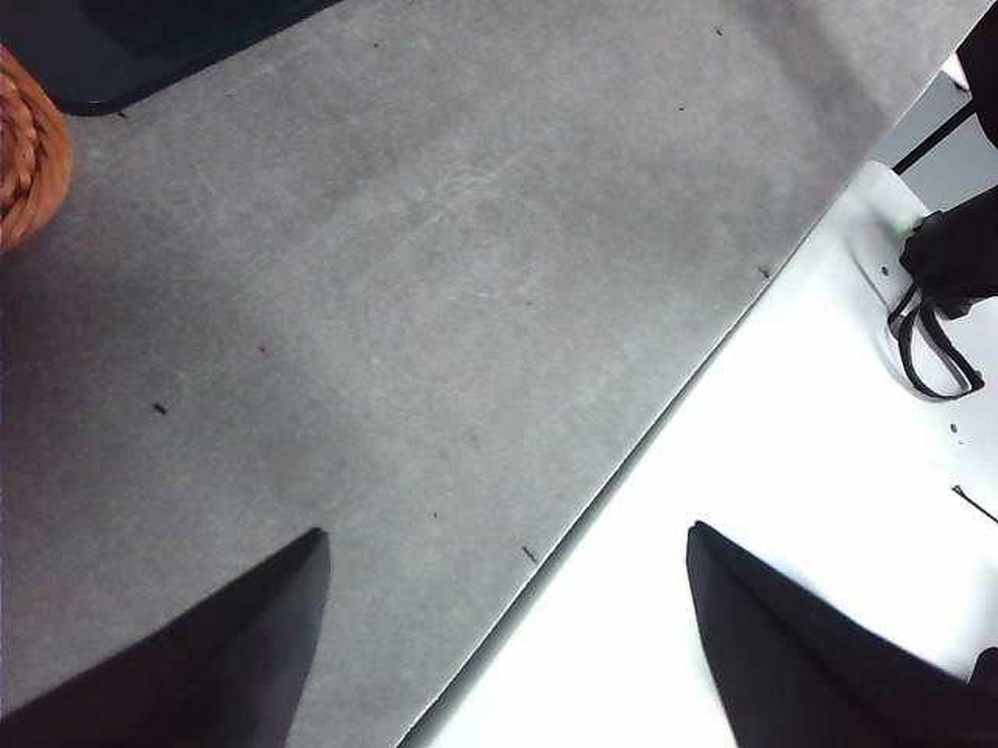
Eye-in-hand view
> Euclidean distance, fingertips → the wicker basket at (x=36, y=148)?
approx 193 millimetres
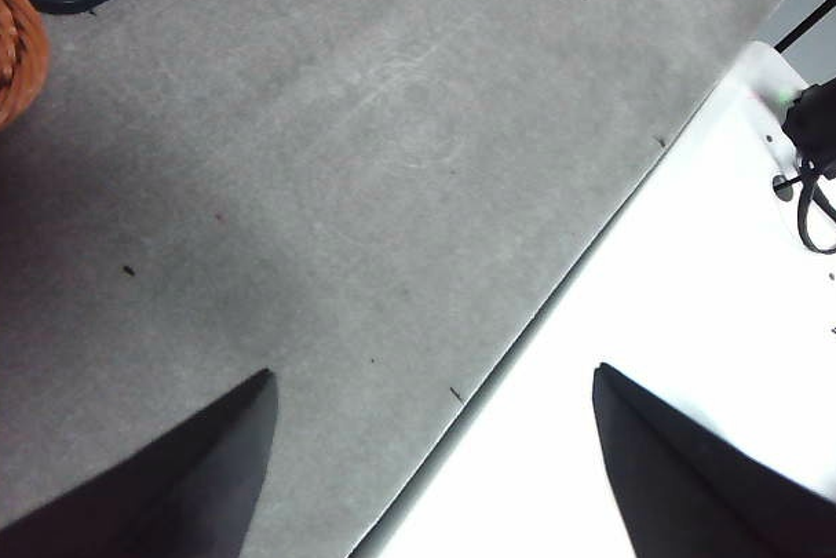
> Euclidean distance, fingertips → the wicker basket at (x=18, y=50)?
approx 192 millimetres
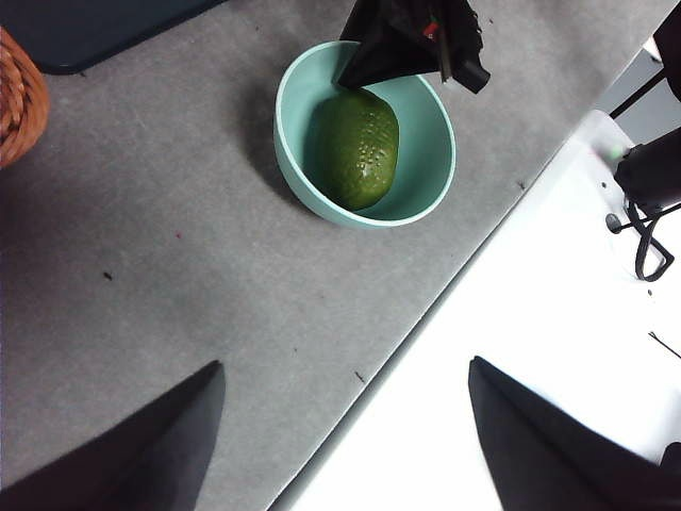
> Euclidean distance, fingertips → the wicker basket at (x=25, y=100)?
approx 193 millimetres
